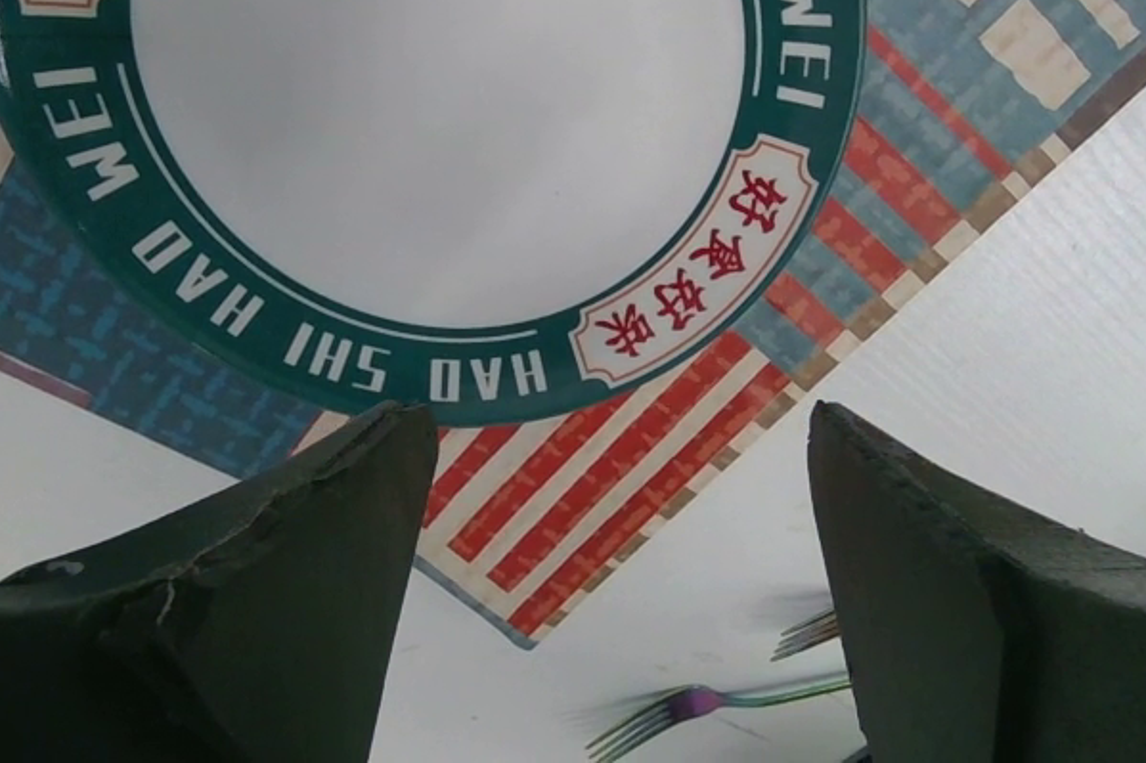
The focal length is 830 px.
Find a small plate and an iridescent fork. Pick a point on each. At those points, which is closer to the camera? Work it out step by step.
Small plate: pixel (423, 88), depth ≈ 20.8 cm
Iridescent fork: pixel (682, 704), depth ≈ 36.3 cm
Comparison: 20.8 < 36.3
Answer: small plate
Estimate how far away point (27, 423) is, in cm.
25.8
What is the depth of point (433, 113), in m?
0.212
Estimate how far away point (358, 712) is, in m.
0.110
